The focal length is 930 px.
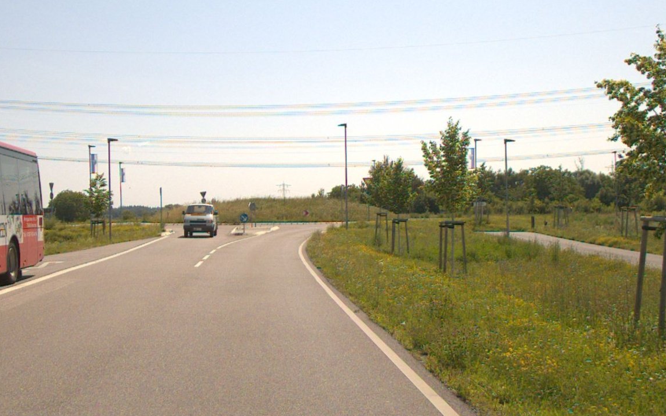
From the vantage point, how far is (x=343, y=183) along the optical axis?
68.6 m

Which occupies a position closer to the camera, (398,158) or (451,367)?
(451,367)

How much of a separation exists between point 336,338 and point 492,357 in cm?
245

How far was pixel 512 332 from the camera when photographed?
10649mm

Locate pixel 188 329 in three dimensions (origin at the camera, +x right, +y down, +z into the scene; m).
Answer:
(-1.87, 1.50, 11.96)

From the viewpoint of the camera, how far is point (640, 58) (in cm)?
1354

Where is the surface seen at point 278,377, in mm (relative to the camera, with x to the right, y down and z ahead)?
(-508, 1490, 8586)

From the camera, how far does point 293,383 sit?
830 centimetres

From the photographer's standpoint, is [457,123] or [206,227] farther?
[206,227]

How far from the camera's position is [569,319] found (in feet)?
41.3

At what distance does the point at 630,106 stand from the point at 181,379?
748 cm

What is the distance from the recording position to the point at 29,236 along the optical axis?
69.6 ft

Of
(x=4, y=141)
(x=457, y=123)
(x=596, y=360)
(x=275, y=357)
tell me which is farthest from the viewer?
(x=457, y=123)

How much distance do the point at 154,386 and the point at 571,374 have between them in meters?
3.53

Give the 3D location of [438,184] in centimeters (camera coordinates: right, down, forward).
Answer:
(297, -63, 2660)

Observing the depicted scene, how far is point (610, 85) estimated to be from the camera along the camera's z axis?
41.7 feet

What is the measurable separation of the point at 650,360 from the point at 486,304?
5.47 m

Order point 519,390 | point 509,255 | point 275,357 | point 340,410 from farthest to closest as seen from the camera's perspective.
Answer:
point 509,255 > point 275,357 > point 519,390 > point 340,410

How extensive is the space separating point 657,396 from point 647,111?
475 centimetres

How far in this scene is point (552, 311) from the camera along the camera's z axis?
13.0 meters

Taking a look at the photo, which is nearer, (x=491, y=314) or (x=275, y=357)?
(x=275, y=357)

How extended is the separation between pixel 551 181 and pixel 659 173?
54802mm

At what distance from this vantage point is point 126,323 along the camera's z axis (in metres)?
12.4
